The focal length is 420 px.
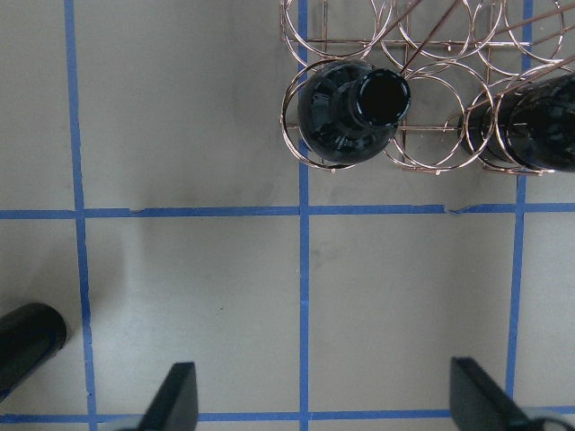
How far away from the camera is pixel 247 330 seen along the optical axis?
46.8 cm

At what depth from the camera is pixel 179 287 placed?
18.17 inches

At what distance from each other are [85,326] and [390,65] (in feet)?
1.44

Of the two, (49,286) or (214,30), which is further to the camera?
(49,286)

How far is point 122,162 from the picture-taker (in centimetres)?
44.6

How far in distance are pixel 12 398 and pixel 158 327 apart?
194 mm

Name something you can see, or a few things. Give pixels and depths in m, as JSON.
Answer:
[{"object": "basket", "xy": [422, 54], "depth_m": 0.434}]

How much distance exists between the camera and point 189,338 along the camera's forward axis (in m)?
0.47

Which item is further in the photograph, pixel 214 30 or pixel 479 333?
pixel 479 333

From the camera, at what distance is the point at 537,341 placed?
47.2cm

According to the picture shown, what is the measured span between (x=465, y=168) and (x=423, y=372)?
0.23 m

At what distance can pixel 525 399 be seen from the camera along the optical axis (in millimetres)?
480

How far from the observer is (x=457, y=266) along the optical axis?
46.1 centimetres

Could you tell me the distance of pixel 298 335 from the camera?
469 mm

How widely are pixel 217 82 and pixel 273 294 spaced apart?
23.7 cm

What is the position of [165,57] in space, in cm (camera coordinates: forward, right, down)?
(43.4, -13.3, -16.3)

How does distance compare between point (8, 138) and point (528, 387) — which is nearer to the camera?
point (8, 138)

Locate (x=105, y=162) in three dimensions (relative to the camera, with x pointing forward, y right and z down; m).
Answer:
(0.445, -0.201, -0.055)
